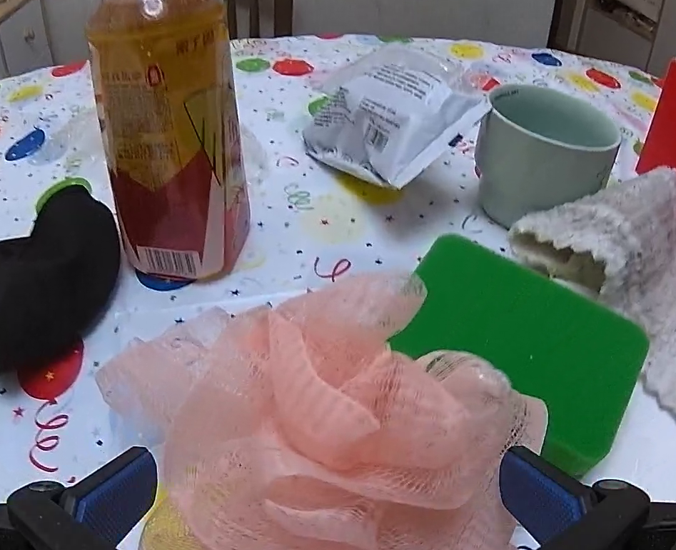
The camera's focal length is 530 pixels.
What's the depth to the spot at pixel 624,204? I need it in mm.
Approximately 253 millimeters.
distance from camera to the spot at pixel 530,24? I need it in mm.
1293 millimeters, roughly.
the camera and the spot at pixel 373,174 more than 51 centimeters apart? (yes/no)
no
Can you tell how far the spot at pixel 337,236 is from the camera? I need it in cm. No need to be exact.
Roughly 32 centimeters from the viewpoint.
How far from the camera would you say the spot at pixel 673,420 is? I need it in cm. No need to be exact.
Maybe 22 centimeters.
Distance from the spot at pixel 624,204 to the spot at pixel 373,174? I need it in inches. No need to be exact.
It comes to 6 inches.
